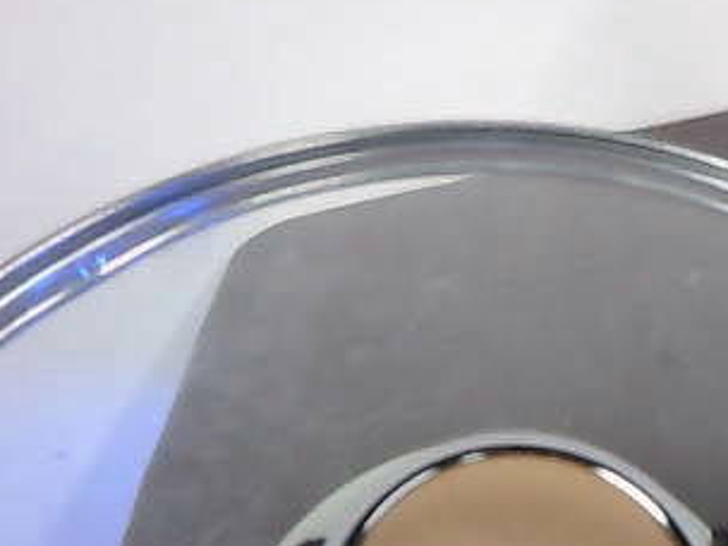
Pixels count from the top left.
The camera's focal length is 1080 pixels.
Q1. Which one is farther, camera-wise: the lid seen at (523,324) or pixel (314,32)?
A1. That's pixel (314,32).

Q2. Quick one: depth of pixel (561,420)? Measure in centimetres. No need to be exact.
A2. It's about 63 cm away.

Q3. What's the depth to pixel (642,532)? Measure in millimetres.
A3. 104 mm from the camera.

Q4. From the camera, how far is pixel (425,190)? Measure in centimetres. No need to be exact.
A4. Roughly 90 cm from the viewpoint.

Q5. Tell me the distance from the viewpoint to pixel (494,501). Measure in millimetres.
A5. About 108 mm from the camera.

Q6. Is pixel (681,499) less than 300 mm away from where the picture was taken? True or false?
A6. false

